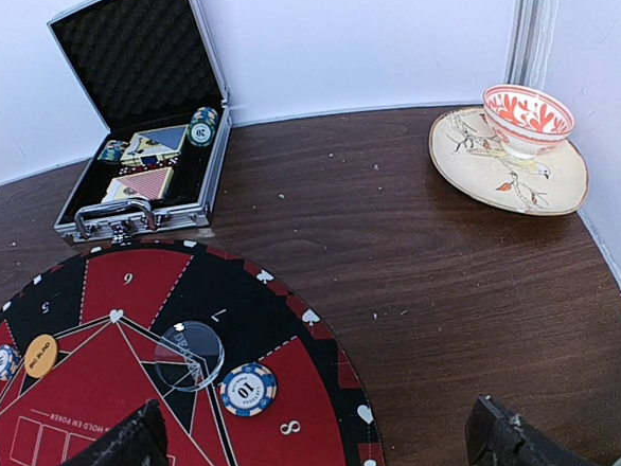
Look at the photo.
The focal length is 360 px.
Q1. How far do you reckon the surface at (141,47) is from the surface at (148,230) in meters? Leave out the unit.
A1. 0.243

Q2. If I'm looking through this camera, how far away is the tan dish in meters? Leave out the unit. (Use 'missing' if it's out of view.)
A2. 0.362

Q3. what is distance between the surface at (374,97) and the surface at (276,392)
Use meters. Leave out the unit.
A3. 0.427

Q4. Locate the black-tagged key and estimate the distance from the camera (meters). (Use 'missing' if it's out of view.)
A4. missing

